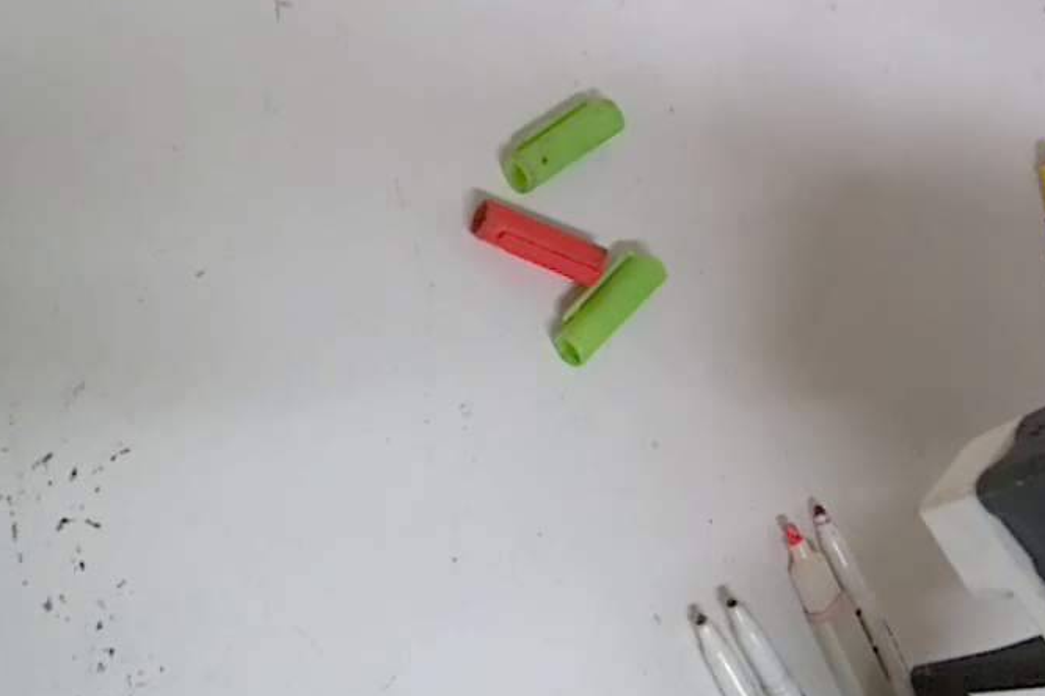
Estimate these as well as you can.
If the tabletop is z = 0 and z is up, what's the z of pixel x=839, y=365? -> 0.000 m
